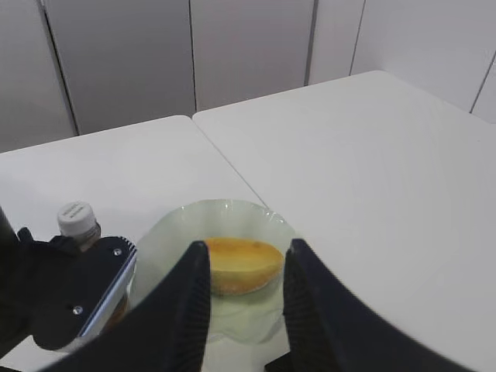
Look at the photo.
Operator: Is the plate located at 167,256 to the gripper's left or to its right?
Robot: Left, that's it.
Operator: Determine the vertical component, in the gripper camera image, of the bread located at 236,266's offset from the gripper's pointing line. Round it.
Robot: I'd say 9 inches down.
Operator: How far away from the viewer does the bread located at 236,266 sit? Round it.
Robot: Maybe 18 inches.
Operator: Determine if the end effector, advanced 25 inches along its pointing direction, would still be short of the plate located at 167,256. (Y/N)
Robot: N
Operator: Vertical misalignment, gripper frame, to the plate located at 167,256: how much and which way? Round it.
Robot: 9 inches down.
